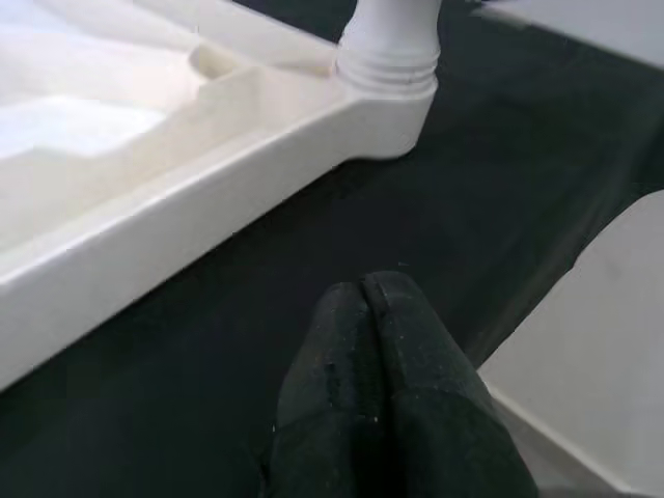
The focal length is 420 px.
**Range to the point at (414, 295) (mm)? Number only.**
81

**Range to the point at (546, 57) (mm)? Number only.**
405

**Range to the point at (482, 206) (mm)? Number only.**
238

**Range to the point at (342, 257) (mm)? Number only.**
202

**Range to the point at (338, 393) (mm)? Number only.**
59

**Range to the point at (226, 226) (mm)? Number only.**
192

